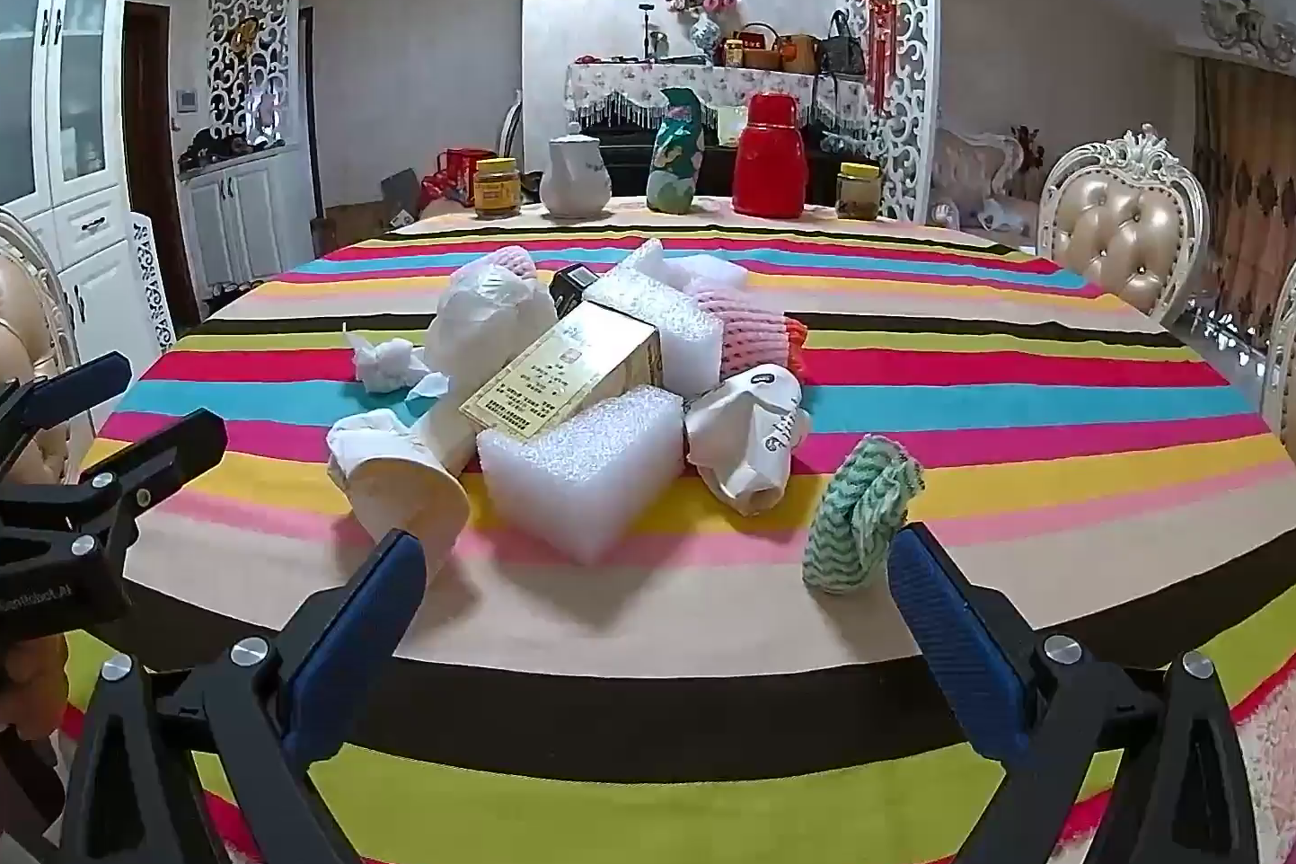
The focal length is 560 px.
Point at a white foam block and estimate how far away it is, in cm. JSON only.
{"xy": [577, 484], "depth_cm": 21.9}
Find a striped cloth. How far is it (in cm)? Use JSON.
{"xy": [656, 744], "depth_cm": 15.8}
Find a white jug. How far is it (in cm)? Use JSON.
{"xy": [577, 180], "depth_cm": 88.9}
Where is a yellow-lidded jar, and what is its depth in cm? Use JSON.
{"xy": [498, 180], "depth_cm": 93.3}
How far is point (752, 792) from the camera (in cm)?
14.0
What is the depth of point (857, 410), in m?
0.364
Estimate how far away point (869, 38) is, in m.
2.375
